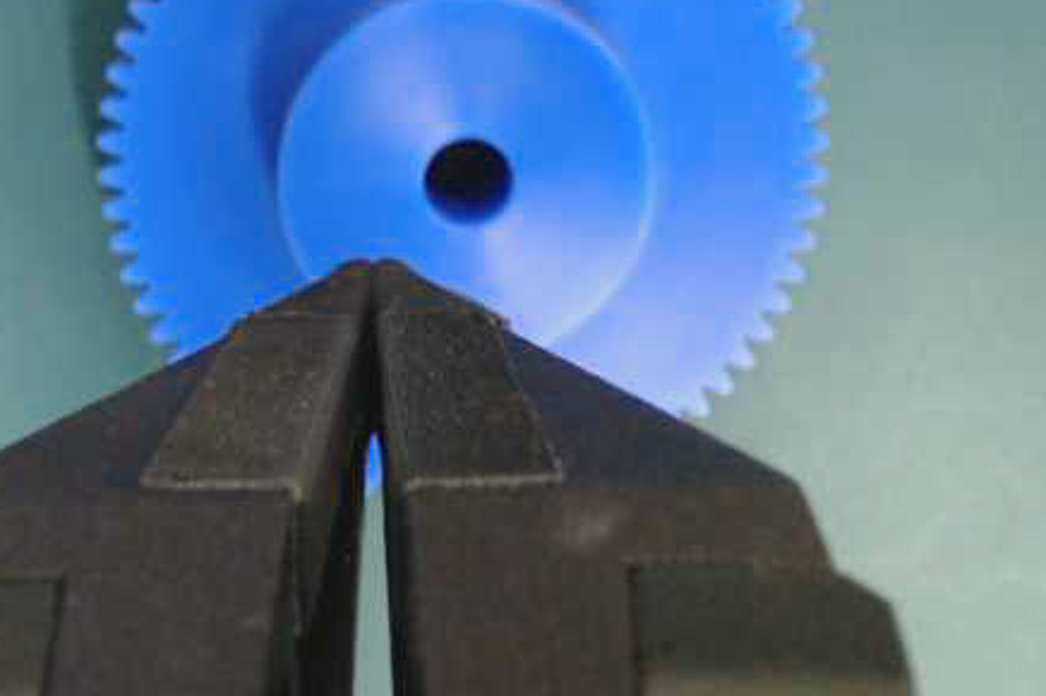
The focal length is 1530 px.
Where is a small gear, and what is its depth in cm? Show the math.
Position in the image: (464, 39)
Opposite edges: (117, 44), (816, 125)
Apparent size = √((816 - 117)² + (125 - 44)²) = 704 px
Actual size ≈ 9.9 cm
Distance = focal length · actual size / apparent size = 1530 · 9.9 / 704 = 21.5 cm
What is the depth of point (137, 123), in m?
0.215
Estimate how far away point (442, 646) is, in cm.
8.5
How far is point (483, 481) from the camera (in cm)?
10.0
